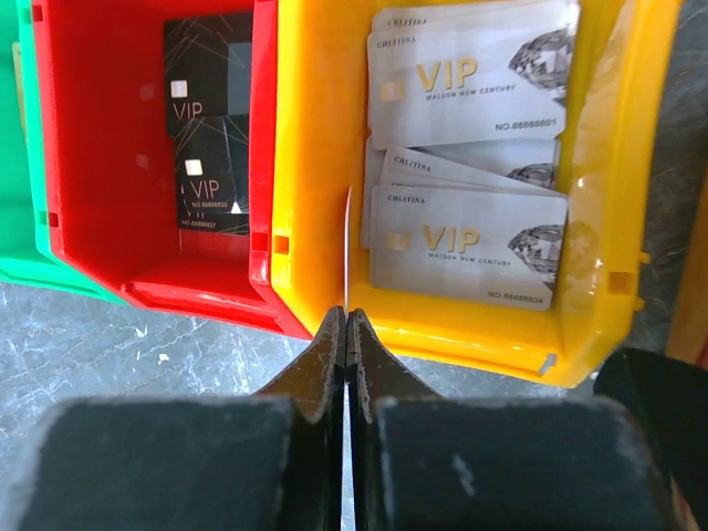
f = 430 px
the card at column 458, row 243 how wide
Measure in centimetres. 5.2 cm
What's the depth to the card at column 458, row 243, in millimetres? 208 mm
